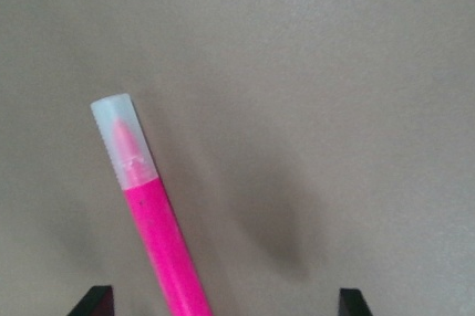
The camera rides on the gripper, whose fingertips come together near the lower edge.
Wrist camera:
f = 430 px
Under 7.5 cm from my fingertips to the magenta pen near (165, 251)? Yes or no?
Yes
